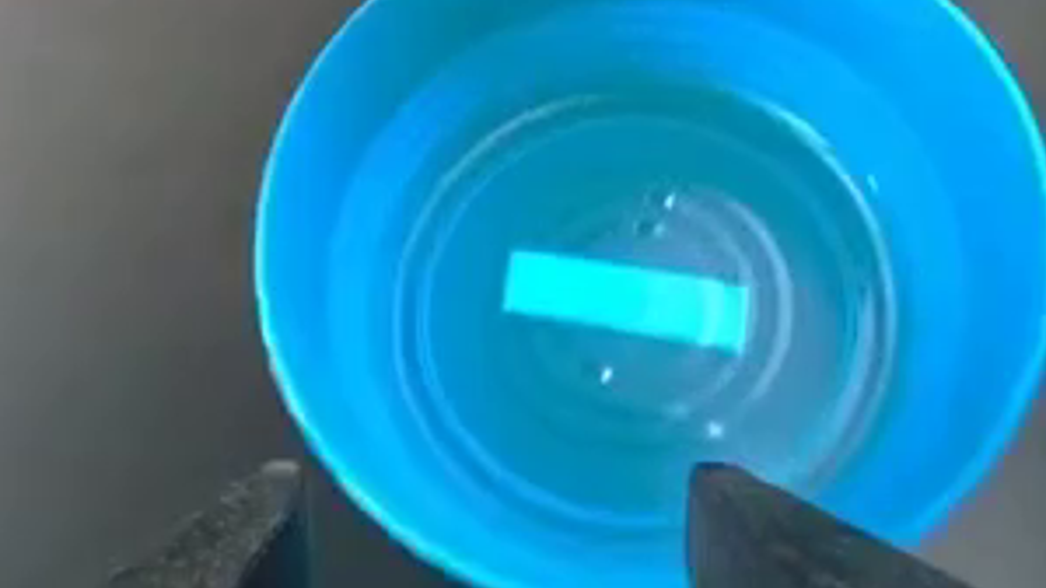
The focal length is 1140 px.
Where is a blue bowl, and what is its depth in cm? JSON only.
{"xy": [662, 236], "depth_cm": 21.2}
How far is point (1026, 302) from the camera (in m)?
0.161
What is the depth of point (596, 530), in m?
0.199
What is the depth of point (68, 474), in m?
0.222
